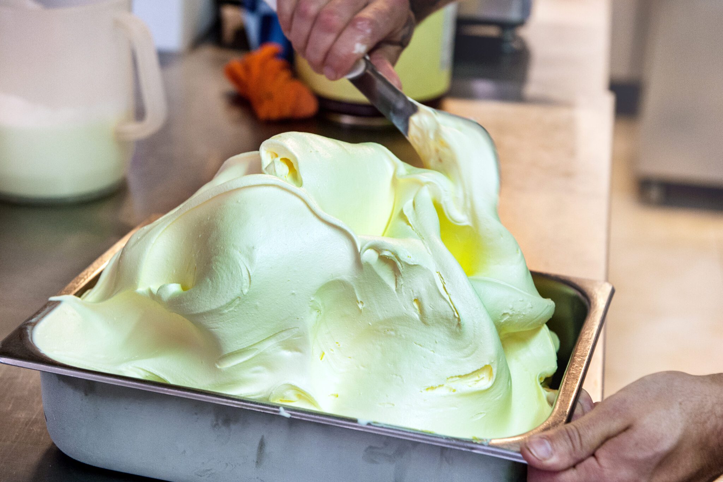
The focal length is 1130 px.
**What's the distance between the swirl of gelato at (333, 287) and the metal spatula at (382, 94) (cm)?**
approx. 22.0 cm

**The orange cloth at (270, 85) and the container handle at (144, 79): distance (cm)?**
approx. 22.9 cm

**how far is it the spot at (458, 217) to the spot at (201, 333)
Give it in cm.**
approx. 18.6 cm

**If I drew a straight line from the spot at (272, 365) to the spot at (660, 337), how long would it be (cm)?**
approx. 97.3 cm

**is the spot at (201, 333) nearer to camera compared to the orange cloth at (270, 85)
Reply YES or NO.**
YES

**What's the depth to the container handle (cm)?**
approx. 93.2 cm

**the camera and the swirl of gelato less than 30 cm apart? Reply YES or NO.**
NO

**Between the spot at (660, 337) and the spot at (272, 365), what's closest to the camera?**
the spot at (272, 365)

